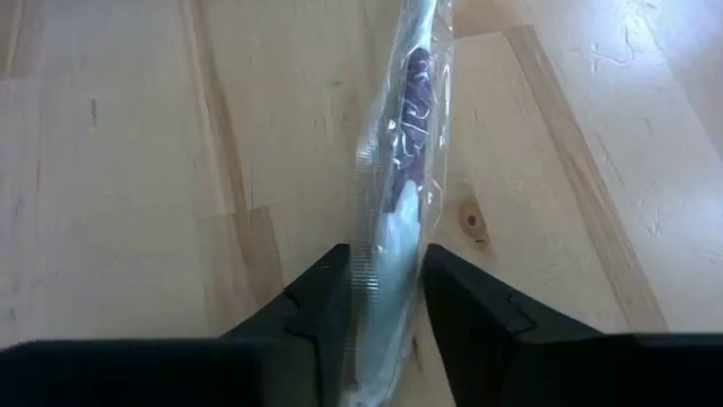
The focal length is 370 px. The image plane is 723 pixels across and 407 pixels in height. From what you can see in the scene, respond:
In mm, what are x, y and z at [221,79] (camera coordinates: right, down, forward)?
(-45, -40, 121)

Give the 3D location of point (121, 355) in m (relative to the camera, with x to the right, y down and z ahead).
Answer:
(-0.023, 0.015, 0.035)

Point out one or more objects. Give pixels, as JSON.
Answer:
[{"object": "clear-wrapped toothbrush", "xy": [406, 148]}]

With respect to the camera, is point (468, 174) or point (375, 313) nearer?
point (375, 313)

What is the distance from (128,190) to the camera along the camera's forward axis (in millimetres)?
109

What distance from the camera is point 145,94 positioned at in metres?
0.118

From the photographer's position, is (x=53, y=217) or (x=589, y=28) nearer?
(x=53, y=217)

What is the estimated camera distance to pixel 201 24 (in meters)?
0.126

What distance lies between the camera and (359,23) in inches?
5.08

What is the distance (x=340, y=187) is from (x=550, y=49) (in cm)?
9.1

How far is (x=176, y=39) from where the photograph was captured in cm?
12.4

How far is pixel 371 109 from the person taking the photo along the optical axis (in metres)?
0.120

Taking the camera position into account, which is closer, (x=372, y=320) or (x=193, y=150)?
(x=372, y=320)

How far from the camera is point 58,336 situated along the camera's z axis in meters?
0.098

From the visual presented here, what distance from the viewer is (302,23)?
5.04 inches

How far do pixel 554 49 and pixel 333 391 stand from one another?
0.430 ft

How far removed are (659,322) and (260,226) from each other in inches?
4.70

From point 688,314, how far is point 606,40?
0.095 metres
